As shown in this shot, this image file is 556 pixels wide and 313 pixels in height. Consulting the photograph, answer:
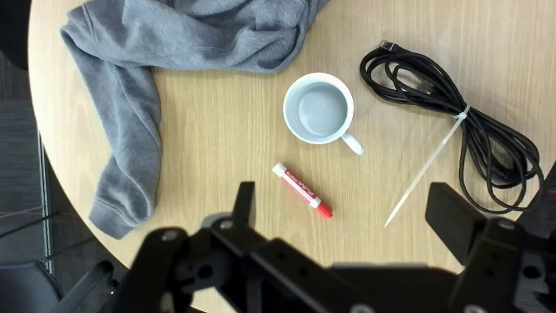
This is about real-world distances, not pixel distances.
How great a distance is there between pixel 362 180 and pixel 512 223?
0.391 meters

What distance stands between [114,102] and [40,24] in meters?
0.212

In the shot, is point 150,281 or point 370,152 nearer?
point 150,281

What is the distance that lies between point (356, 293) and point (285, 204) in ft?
1.520

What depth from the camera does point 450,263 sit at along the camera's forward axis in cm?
49.0

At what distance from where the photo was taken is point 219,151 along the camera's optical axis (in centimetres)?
54.9

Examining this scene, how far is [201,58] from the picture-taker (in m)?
0.462

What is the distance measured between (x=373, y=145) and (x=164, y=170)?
363 mm

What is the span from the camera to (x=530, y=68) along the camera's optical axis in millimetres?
443

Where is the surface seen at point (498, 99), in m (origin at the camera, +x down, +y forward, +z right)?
(-0.083, 0.454, 0.310)

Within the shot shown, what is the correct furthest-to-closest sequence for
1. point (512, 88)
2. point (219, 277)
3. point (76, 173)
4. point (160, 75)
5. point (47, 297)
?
point (47, 297) > point (76, 173) > point (160, 75) > point (512, 88) > point (219, 277)

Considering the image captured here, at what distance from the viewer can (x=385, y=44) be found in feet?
1.518

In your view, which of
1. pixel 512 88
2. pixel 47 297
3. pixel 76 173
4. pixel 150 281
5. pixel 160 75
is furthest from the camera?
pixel 47 297

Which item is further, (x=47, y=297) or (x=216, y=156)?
(x=47, y=297)

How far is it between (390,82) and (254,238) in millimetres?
434

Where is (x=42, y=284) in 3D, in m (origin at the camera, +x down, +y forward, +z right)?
(0.404, 1.018, -0.760)

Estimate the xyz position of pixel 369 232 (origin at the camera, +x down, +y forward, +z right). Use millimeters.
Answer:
(120, 510, 142)

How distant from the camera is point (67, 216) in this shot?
1.540m

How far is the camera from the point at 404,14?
46.8 cm

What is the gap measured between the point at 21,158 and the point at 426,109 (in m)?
1.825

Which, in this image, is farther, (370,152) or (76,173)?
(76,173)

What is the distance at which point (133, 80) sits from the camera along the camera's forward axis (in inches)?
21.43

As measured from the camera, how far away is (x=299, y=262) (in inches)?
3.46
